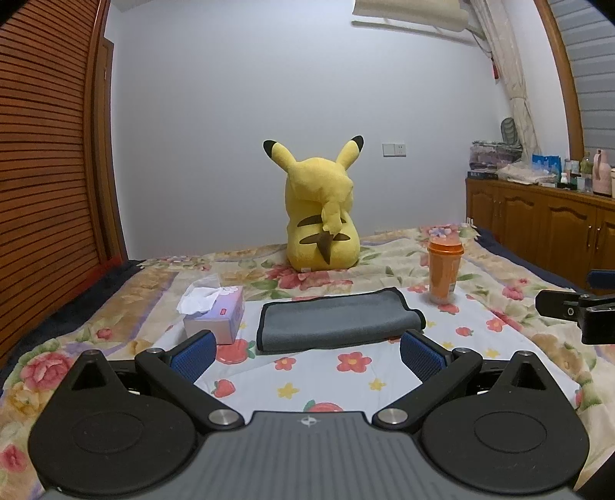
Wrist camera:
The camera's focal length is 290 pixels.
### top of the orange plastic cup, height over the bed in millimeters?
138 mm

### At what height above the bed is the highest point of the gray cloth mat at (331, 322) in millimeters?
30 mm

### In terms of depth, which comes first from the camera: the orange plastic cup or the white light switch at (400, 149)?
The orange plastic cup

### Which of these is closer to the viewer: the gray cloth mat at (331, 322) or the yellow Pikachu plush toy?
The gray cloth mat

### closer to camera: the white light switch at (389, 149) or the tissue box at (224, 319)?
The tissue box

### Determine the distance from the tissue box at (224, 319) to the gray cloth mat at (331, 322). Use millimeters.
196 mm

